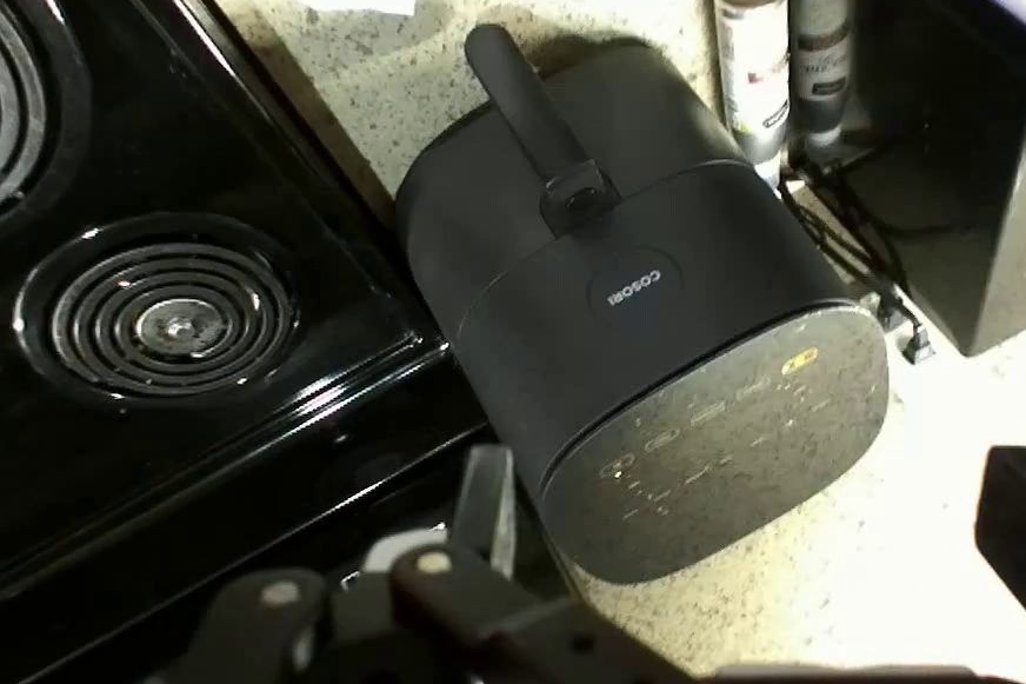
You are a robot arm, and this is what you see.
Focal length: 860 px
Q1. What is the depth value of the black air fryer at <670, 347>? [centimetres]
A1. 47.1 cm.

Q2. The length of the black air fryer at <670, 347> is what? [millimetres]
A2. 392 mm.

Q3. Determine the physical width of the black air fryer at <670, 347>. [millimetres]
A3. 230 mm.

